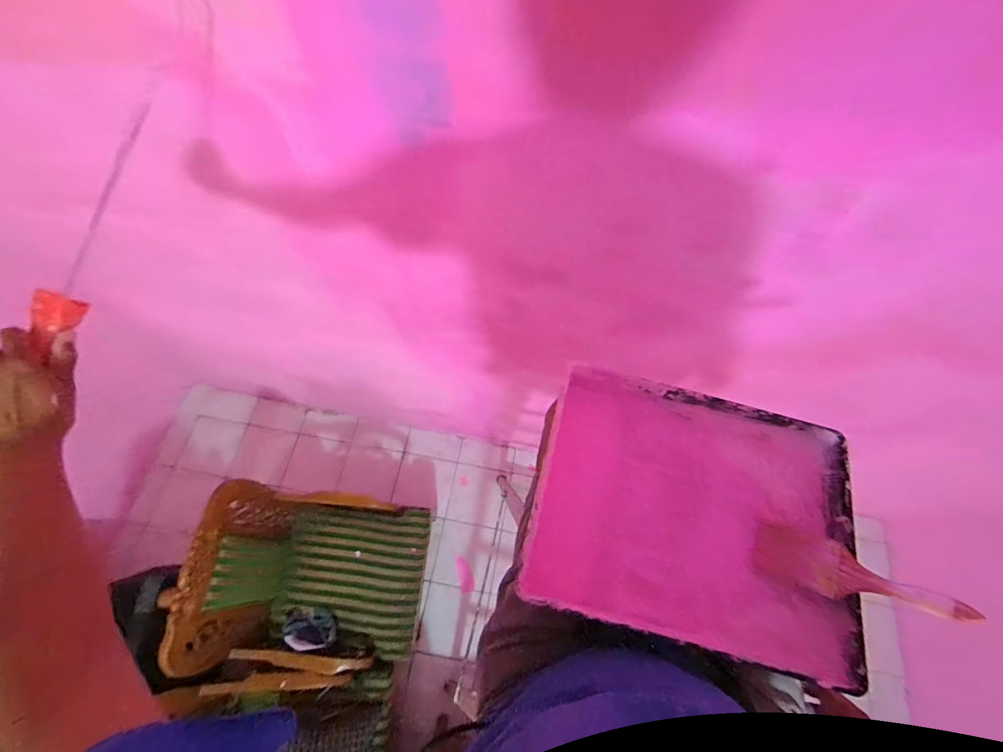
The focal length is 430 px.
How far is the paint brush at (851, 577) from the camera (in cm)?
46.3
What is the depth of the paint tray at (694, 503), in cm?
50.2
